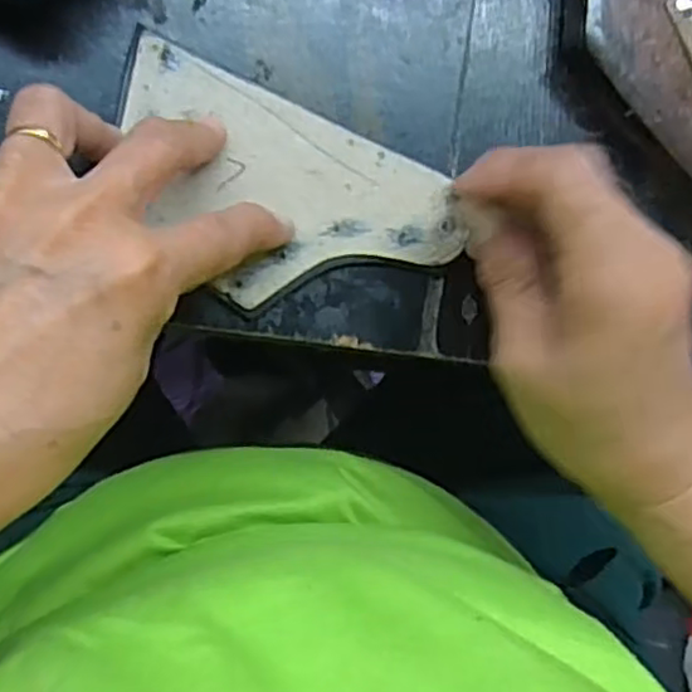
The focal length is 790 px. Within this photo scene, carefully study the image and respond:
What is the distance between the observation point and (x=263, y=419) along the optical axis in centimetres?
102.3

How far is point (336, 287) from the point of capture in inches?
11.94

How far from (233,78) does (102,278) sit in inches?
4.67

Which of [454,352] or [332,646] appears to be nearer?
[332,646]

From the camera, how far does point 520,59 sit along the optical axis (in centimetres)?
31.7

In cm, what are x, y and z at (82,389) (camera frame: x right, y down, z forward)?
(-7.0, 1.1, 20.5)

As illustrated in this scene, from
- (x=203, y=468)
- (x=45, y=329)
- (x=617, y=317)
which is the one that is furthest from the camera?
(x=203, y=468)

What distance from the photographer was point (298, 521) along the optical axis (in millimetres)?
335

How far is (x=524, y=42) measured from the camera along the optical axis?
1.040 feet

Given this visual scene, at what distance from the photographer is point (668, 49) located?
309 millimetres

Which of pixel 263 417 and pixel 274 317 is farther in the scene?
pixel 263 417

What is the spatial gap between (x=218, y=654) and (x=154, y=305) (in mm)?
105

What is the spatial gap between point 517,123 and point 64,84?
0.176m

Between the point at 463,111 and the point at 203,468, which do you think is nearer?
the point at 463,111

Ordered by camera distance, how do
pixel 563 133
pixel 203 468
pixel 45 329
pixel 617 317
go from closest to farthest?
pixel 45 329 → pixel 617 317 → pixel 563 133 → pixel 203 468

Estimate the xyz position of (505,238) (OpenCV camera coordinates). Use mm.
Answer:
(53, -36, 267)

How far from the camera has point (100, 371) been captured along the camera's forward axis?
208 mm

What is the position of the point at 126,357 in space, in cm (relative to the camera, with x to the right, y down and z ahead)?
(-6.1, 0.3, 21.4)

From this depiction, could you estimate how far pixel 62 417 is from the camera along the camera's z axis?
0.201m

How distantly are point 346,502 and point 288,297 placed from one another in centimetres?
9.9

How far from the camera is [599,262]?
0.241 metres

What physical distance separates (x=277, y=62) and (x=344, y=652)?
0.682ft

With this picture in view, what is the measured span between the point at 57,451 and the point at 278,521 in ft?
0.476
